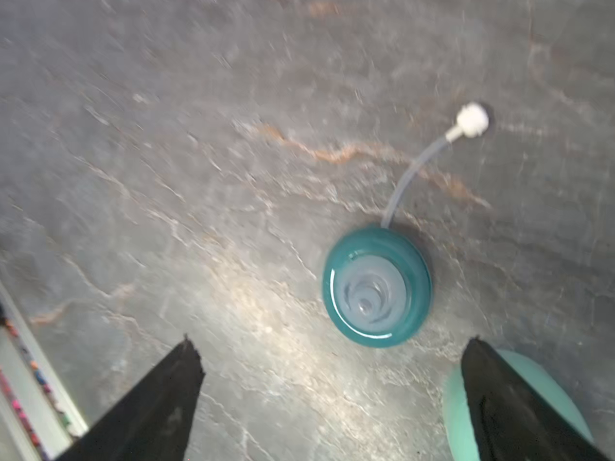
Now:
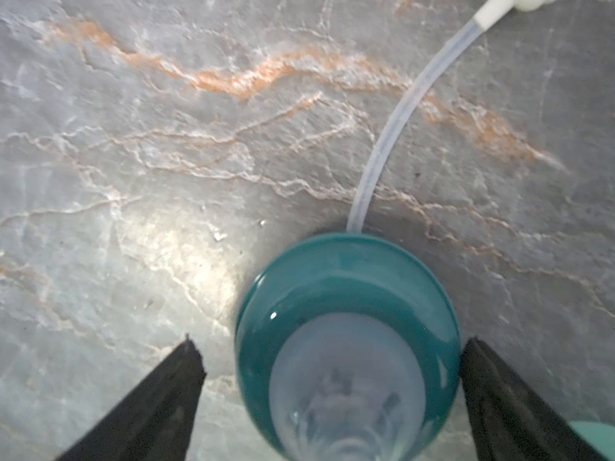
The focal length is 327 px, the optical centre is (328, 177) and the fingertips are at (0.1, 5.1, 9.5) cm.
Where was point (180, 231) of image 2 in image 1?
[298, 224]
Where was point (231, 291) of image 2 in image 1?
[319, 255]
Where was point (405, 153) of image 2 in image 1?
[410, 194]
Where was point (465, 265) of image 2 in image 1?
[439, 253]
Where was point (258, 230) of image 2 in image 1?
[335, 226]
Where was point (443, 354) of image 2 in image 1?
[422, 290]
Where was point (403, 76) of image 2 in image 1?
[410, 158]
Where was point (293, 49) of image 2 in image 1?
[360, 142]
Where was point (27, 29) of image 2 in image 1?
[243, 127]
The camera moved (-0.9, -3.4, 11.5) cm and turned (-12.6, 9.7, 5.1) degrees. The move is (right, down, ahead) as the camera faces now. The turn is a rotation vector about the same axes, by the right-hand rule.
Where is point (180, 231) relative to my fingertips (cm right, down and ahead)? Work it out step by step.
Same point in image 1: (298, 224)
Lens distortion: small
Corrected for the turn = (298, 224) rotated by (12.6, -9.7, -5.1) degrees = (242, 157)
Disparity in y = 157 - 231 = -74 px
Pixels from centre = 157 - 177 = -20 px
Depth = (focal length · move down - pixels from centre · move ahead) / disparity = (327 · (-3.4) - (-20) · 11.5) / (-74) = (-1111.8 - (-230)) / (-74) = -881.8 / (-74) = 11.9 cm
Right of the camera ≈ -5.4 cm
Down from the camera ≈ 1.8 cm
From the fingertips = (right, down, depth) - fingertips = (-5.4, 1.8, 11.9) - (0.1, 5.1, 9.5) = (-5.5, -3.3, 2.4) cm
Would closing now pinch that exact spot? no
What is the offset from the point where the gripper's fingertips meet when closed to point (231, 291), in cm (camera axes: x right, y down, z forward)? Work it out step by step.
Same point in image 1: (319, 255)
Lens distortion: small
Corrected for the turn = (319, 255) rotated by (12.6, -9.7, -5.1) degrees = (267, 185)
Disparity in y = 185 - 291 = -106 px
Pixels from centre = 185 - 177 = 8 px
Depth = (focal length · move down - pixels from centre · move ahead) / disparity = (327 · (-3.4) - 8 · 11.5) / (-106) = (-1111.8 - 92) / (-106) = -1203.8 / (-106) = 11.4 cm
Right of the camera ≈ -3.3 cm
Down from the camera ≈ 3.7 cm
From the fingertips = (right, down, depth) - fingertips = (-3.3, 3.7, 11.4) - (0.1, 5.1, 9.5) = (-3.4, -1.4, 1.9) cm
Would closing now pinch that exact spot? no
